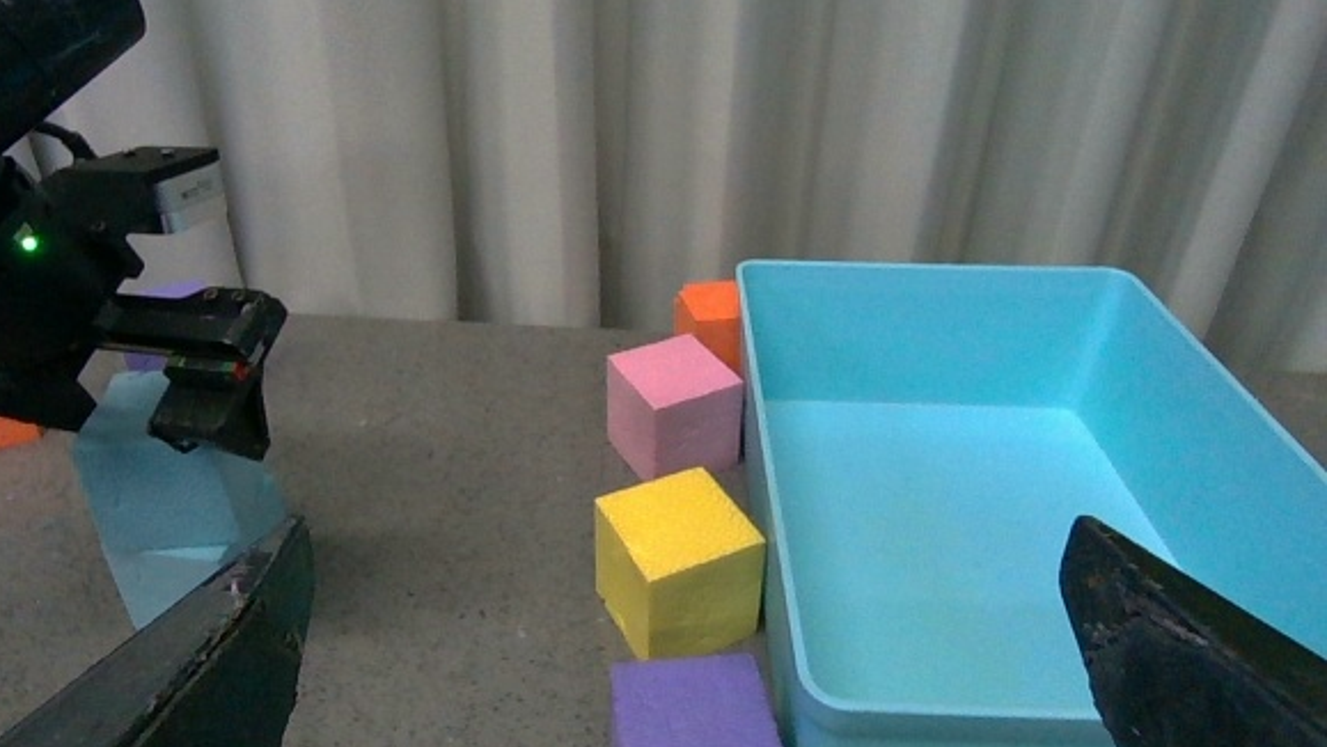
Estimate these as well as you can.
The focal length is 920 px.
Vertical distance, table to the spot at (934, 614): 0.0 cm
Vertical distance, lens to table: 34.7 cm
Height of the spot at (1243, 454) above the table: 8.2 cm
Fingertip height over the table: 27.7 cm
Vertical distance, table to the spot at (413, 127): 15.2 cm
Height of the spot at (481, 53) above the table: 20.0 cm
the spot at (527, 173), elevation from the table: 12.0 cm
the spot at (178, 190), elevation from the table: 23.2 cm
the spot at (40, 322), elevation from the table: 19.5 cm
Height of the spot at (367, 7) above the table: 23.6 cm
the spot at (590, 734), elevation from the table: 0.0 cm
